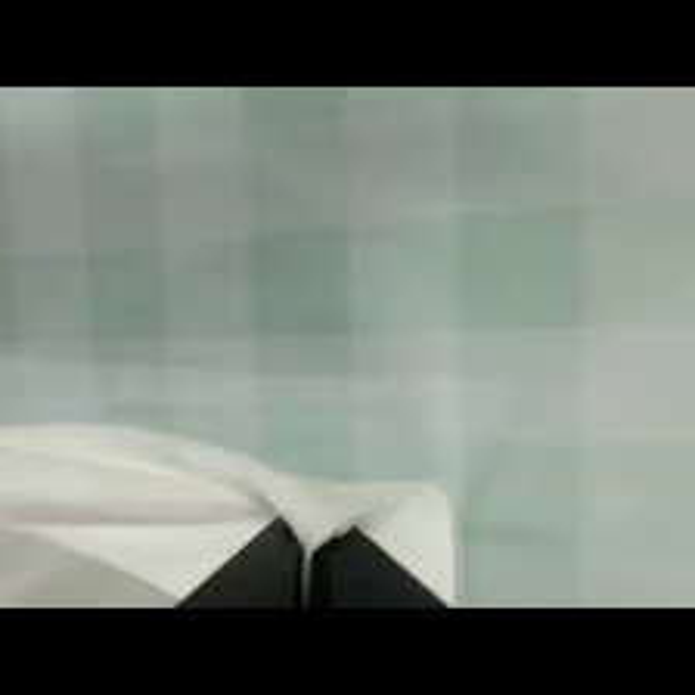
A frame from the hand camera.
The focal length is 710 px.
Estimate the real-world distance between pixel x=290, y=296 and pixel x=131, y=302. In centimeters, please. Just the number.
7.3
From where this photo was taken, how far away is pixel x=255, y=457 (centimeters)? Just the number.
29.3
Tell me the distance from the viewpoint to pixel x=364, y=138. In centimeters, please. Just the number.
25.7
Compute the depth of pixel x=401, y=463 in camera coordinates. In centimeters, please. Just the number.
26.8
